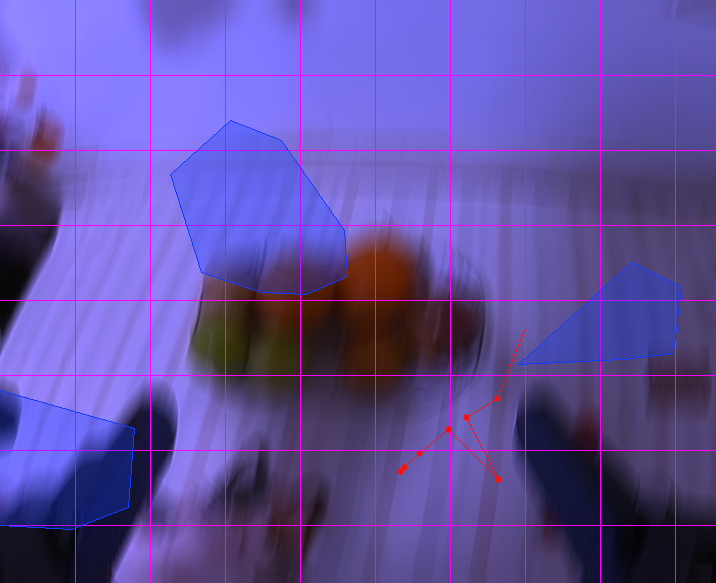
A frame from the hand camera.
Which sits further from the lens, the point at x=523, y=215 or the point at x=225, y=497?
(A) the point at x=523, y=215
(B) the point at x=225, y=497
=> A
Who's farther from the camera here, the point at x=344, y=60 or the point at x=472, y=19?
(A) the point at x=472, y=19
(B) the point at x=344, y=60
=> B
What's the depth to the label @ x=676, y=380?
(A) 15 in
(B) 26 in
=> A
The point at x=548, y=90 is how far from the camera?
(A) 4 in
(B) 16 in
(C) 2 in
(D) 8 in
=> B
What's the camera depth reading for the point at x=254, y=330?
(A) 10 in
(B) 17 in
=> B
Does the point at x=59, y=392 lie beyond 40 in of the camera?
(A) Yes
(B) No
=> B
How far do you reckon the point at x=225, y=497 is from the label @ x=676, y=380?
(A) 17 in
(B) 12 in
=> A
